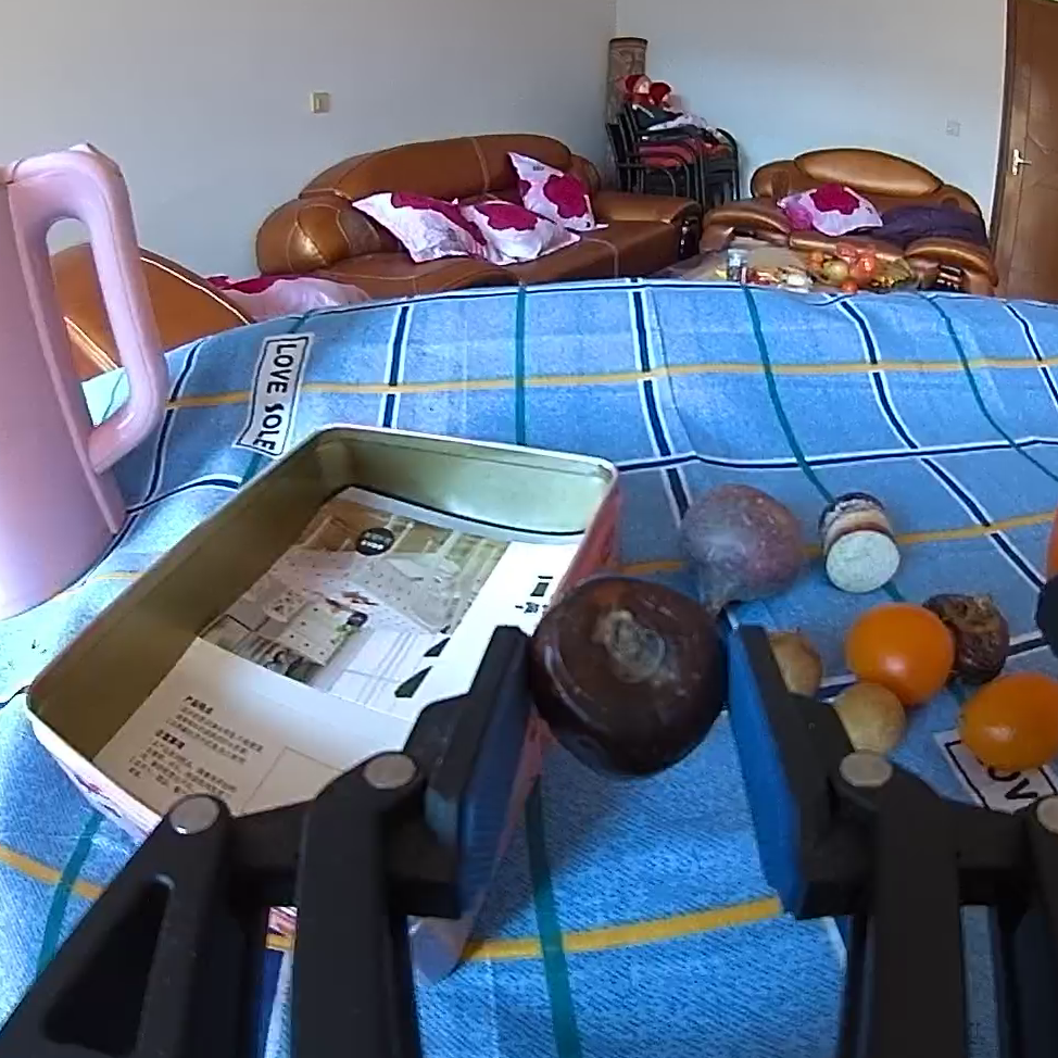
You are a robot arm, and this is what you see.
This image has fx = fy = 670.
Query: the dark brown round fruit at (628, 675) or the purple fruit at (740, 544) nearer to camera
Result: the dark brown round fruit
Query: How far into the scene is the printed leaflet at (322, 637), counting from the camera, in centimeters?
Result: 23.5 cm
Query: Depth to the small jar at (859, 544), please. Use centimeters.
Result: 25.8 cm
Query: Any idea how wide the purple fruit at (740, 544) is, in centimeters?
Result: 4.6 cm
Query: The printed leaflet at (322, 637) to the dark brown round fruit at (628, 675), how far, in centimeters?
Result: 17.7 cm
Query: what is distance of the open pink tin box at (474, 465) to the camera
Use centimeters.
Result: 28.3 cm
